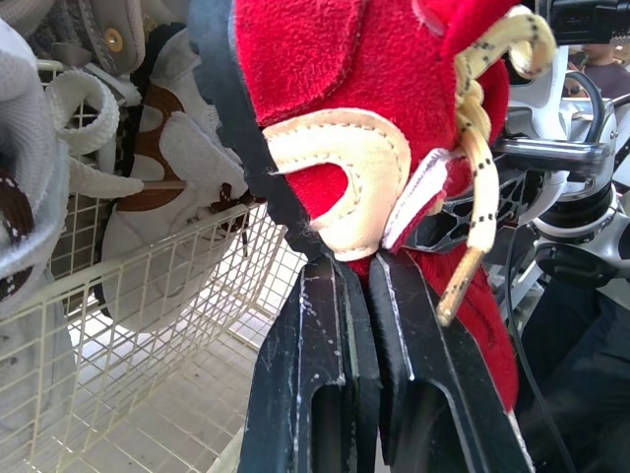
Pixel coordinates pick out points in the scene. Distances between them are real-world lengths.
**Question:** Please estimate how far point [447, 334] lies from point [124, 74].
**Answer:** 6.6 inches.

**Question:** distance camera point [42, 193]
**Answer:** 3.5 inches.

**Question:** Is point [47, 52] located more distant from the camera compared to point [430, 296]? Return a boolean.
**Answer:** True

**Question:** If I'm looking through this camera, how far away is point [124, 74]?
**Answer:** 6.4 inches.

**Question:** Which sits closer to the camera, point [80, 31] or point [447, 334], in this frame?
**Answer:** Point [447, 334].

**Question:** Measure point [430, 296] to point [80, 31], straight line.
**Answer:** 6.6 inches.

**Question:** Say how far point [42, 193] is from point [105, 166].
**Answer:** 3.2 inches.

**Question:** Estimate the camera's range to point [105, 166].
**Answer:** 6.4 inches.

